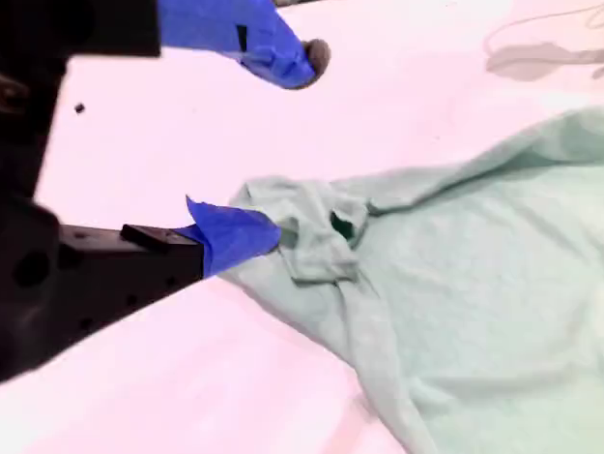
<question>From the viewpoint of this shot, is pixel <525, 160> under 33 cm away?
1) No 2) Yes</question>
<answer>2</answer>
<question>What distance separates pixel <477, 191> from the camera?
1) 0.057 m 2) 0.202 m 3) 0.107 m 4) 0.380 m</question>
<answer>2</answer>
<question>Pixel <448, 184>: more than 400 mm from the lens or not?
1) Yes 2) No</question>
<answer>2</answer>
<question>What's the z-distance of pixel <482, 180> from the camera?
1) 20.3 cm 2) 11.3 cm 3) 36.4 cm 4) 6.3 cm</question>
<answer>1</answer>
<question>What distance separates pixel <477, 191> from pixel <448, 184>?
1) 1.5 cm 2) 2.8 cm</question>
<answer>1</answer>
